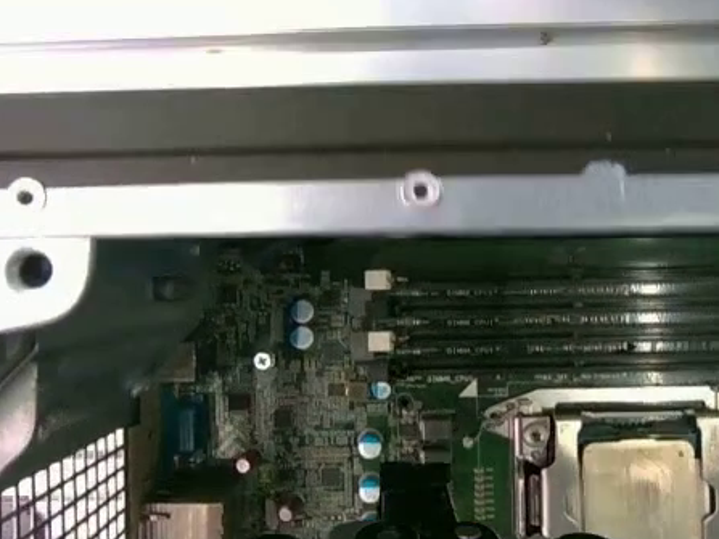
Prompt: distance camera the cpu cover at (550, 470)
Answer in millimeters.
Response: 218 millimeters

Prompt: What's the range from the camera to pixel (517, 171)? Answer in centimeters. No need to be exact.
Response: 8 centimeters

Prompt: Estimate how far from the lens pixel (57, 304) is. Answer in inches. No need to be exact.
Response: 3 inches

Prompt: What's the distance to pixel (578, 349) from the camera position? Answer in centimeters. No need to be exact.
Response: 22 centimeters

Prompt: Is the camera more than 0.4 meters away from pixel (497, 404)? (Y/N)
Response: N

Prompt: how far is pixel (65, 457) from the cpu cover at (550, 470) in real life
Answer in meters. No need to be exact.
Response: 0.15 meters

